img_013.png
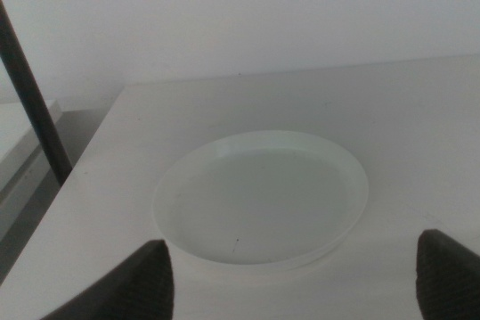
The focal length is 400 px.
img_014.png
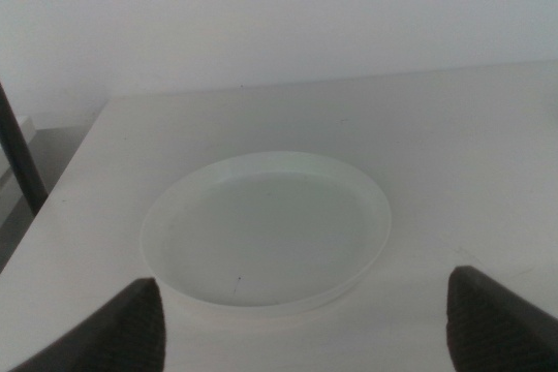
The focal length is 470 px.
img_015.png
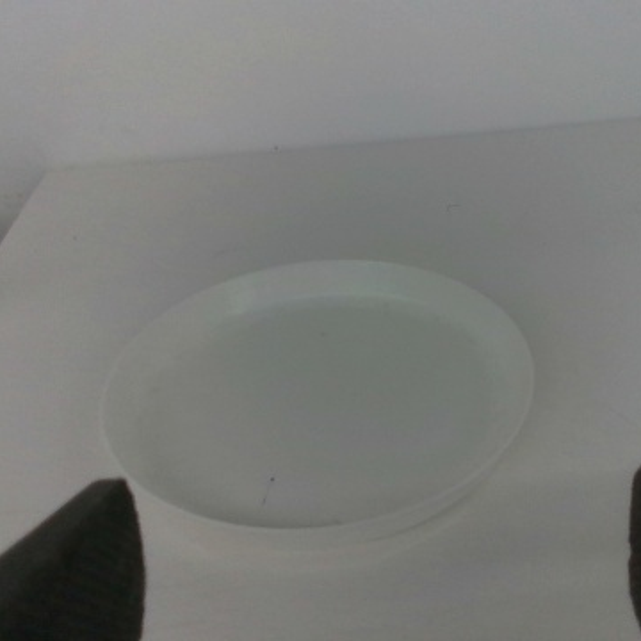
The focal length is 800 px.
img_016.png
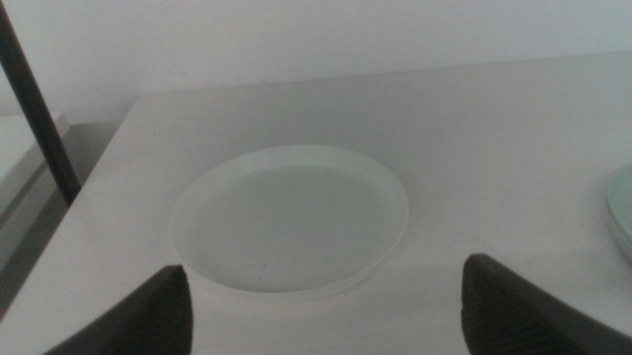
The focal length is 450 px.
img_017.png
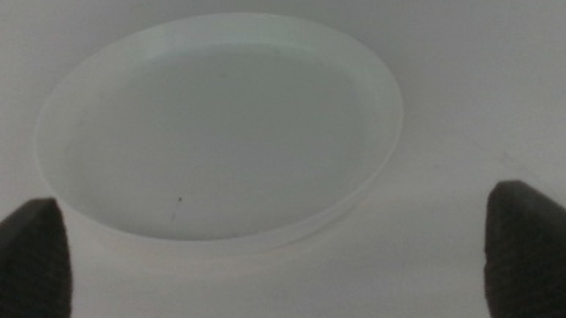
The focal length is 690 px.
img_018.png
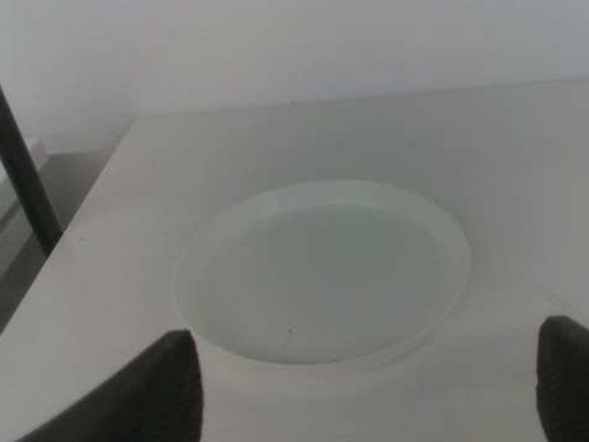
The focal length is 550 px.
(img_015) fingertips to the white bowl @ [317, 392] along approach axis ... 230 millimetres
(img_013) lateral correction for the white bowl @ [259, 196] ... left
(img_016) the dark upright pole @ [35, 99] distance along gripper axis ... 284 millimetres
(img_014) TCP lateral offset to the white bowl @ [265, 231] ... left by 27 millimetres
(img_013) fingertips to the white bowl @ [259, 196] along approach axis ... 231 millimetres
